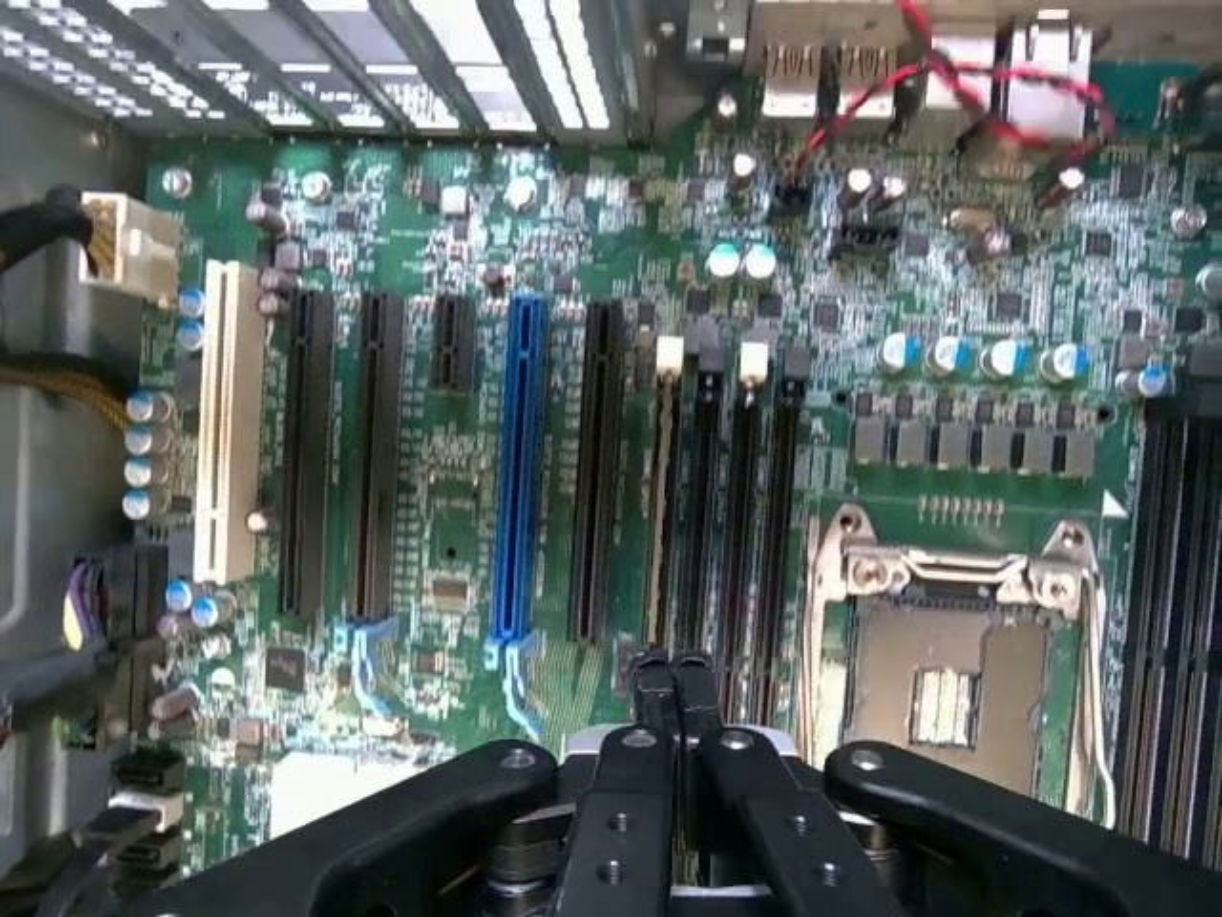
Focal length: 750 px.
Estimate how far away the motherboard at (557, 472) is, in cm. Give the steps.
Actual span ≈ 27.1 cm
Opposite edges: (130, 496), (1142, 440)
Apparent span = √((1142 - 130)² + (496 - 440)²) = 1014 px
Distance from the camera = focal length × actual span / apparent span = 750 × 27.1 / 1014 = 20.0 cm
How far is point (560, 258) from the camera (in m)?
0.203
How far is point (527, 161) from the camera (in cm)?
20.3
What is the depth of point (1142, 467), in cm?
18.9
